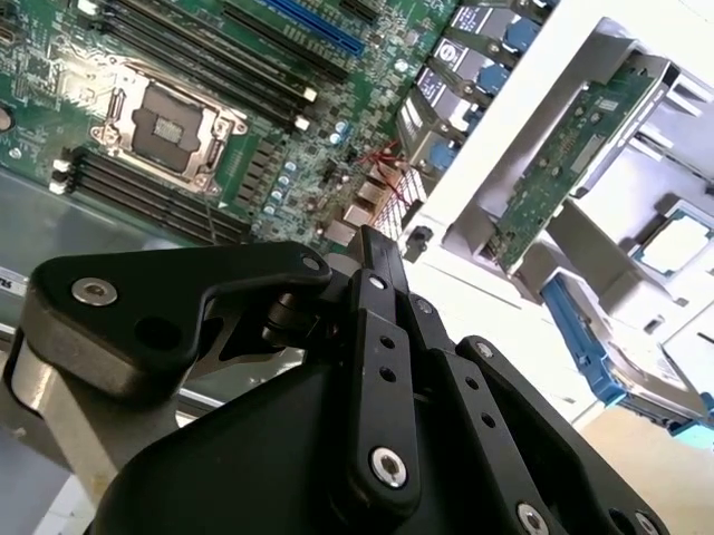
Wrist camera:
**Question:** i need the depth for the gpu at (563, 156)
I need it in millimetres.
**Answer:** About 304mm.

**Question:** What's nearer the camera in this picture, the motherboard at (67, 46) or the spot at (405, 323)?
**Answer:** The spot at (405, 323).

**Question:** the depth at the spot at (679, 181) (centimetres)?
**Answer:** About 36.0cm.

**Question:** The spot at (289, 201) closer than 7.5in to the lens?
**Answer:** No.

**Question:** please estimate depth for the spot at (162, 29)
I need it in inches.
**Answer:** About 11.4in.

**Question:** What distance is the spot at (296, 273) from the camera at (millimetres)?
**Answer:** About 103mm.

